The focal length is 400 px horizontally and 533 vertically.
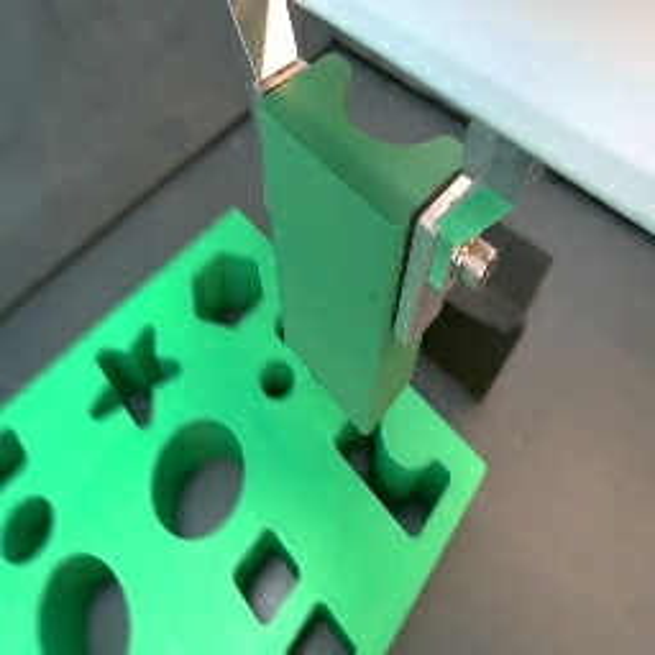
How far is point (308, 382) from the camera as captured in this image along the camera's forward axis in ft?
0.825

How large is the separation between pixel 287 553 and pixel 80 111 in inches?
13.00

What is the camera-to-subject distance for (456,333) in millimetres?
283

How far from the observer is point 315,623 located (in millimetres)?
234

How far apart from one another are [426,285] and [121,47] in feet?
1.214

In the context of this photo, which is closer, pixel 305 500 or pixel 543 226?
pixel 305 500

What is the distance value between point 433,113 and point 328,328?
0.363 metres

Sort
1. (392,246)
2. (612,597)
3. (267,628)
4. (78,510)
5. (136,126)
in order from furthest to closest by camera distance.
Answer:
1. (136,126)
2. (612,597)
3. (78,510)
4. (267,628)
5. (392,246)

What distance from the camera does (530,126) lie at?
6.8 centimetres

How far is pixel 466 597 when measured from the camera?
9.69 inches

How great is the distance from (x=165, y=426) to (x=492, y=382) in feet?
0.722

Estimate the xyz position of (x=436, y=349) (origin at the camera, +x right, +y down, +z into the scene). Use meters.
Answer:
(0.089, 0.011, 0.307)

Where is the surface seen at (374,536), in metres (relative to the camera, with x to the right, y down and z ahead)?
(0.029, 0.082, 0.213)

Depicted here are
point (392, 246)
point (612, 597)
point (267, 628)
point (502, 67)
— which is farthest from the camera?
point (612, 597)

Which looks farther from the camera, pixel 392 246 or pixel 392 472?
pixel 392 472

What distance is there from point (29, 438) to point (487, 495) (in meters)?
0.290

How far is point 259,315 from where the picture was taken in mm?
272

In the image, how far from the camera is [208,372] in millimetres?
253

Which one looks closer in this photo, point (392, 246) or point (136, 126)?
point (392, 246)

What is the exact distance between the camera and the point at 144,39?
1.227 feet

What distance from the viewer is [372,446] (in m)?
0.274

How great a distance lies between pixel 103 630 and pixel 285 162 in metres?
0.230

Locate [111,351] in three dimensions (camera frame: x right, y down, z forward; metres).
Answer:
(-0.137, 0.010, 0.262)
